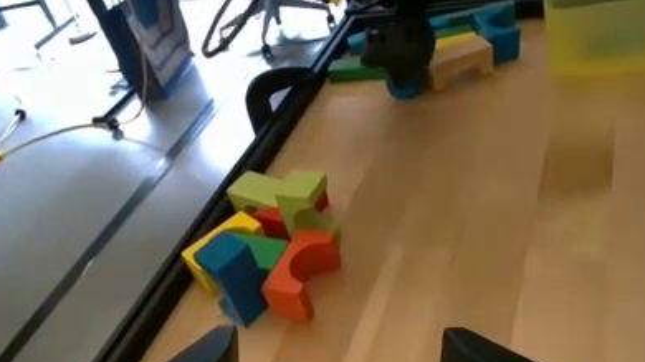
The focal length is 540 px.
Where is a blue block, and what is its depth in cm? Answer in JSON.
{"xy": [224, 257], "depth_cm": 35.5}
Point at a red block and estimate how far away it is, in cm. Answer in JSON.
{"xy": [311, 257], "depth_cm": 38.9}
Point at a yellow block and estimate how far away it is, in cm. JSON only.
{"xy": [462, 37], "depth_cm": 56.5}
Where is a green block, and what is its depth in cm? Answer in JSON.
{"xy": [267, 247], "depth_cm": 39.6}
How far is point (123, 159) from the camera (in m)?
2.542
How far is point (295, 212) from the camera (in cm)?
39.1
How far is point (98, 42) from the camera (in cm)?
375.6
